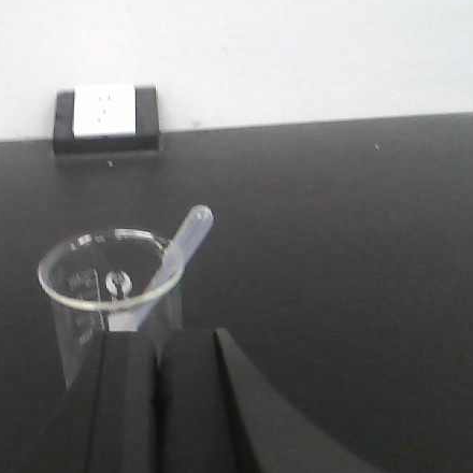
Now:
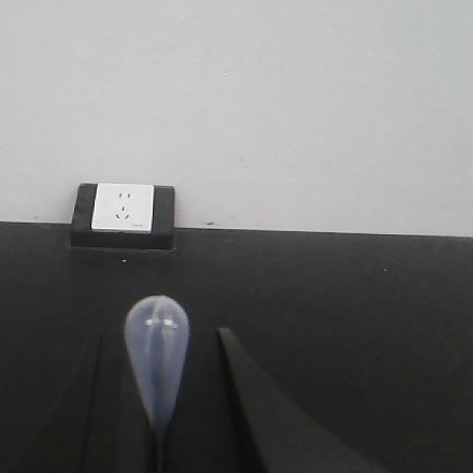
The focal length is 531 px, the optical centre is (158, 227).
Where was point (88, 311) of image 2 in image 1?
[76, 207]
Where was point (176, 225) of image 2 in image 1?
[161, 125]
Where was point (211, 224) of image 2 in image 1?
[196, 122]
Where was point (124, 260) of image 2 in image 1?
[110, 165]
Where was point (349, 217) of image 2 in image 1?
[338, 103]
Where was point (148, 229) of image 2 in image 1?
[133, 131]
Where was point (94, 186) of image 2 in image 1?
[71, 92]
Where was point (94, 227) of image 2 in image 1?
[76, 134]
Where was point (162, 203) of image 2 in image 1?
[145, 104]
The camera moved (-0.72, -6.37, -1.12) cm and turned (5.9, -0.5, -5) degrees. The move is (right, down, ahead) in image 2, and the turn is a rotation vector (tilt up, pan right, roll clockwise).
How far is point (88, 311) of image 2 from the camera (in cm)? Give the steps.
Match in image 1: (76, 207)
Lens distortion: small
With the camera's turn undone = (76, 207) rotated by (-5.9, 0.5, 5) degrees = (80, 255)
Shift in y = 255 - 311 = -56 px
Pixels from centre = 255 - 227 = 28 px
Depth = (focal length × move down - pixels from centre × move ahead) / shift = (531 × (-6.37) - 28 × (-1.12)) / (-56) = (-3382.47 - (-31.36)) / (-56) = -3351.11 / (-56) = 59.8 cm
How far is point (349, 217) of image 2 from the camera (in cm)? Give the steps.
Match in image 1: (338, 103)
Lens distortion: small
With the camera's turn undone = (338, 103) rotated by (-5.9, 0.5, 5) degrees = (348, 175)
Shift in y = 175 - 217 = -42 px
Pixels from centre = 175 - 227 = -52 px
Depth = (focal length × move down - pixels from centre × move ahead) / shift = (531 × (-6.37) - (-52) × (-1.12)) / (-42) = (-3382.47 - 58.24) / (-42) = -3440.71 / (-42) = 81.9 cm
